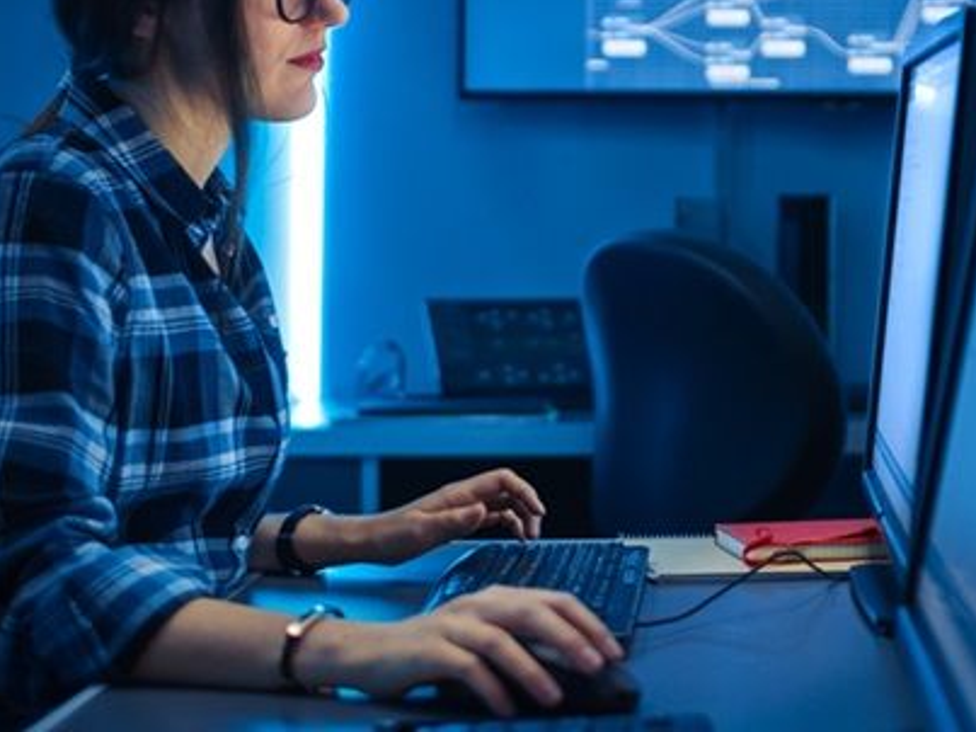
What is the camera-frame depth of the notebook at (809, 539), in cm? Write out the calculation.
Opposite edges: (718, 544), (883, 539)
Physical size parallel to the image plane ≈ 14.3 cm
Size in pixels = √((883 - 718)² + (544 - 539)²) = 165 px
Focal length ≈ 1560 px
Depth = focal length × physical size / size in pixels = 1560 × 14.3 / 165 = 135.2 cm
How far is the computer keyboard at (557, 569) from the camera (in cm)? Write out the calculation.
Opposite edges: (446, 569), (643, 603)
Physical size parallel to the image plane ≈ 15.8 cm
Size in pixels = √((643 - 446)² + (603 - 569)²) = 200 px
Depth = focal length × physical size / size in pixels = 1560 × 15.8 / 200 = 123.2 cm
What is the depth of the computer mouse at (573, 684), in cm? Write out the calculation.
Opposite edges: (435, 687), (639, 687)
Physical size parallel to the image plane ≈ 11.5 cm
Size in pixels = 639 - 435 = 204 px
Depth = focal length × physical size / size in pixels = 1560 × 11.5 / 204 = 87.9 cm
